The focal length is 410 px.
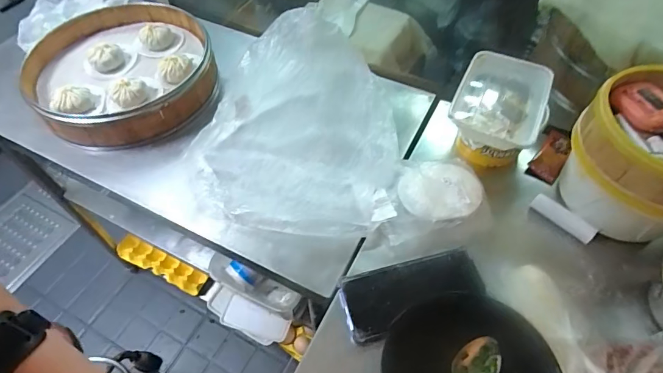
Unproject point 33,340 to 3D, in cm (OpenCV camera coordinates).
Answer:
(-22.1, 11.4, 30.2)

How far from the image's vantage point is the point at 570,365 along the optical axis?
15.36 inches

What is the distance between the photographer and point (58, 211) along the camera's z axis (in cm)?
144.5

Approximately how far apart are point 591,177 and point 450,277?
204 mm

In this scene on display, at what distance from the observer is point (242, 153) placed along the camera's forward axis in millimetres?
611

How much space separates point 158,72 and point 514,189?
580 mm

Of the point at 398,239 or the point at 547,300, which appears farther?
the point at 398,239

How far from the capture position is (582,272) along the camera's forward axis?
1.641 ft

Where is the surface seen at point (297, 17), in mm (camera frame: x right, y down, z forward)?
(-46, -225, 542)

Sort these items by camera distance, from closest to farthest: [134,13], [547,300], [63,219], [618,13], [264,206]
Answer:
[547,300] < [264,206] < [618,13] < [134,13] < [63,219]

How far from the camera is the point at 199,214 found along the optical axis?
0.56 m

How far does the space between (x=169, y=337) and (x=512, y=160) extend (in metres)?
1.10

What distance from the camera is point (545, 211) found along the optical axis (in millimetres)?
545

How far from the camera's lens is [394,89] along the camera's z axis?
71.2cm

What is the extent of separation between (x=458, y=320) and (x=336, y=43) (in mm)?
423

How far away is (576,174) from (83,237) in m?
1.49

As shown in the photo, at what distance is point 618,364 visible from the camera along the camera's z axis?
1.382 ft

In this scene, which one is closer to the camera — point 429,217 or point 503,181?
point 429,217

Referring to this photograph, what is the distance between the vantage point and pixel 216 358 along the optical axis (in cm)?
118.0

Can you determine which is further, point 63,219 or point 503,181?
point 63,219

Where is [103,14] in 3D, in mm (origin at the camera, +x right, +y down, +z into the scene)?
(-408, -309, 729)

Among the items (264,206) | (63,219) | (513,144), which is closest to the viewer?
(513,144)

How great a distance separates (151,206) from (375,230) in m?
0.31
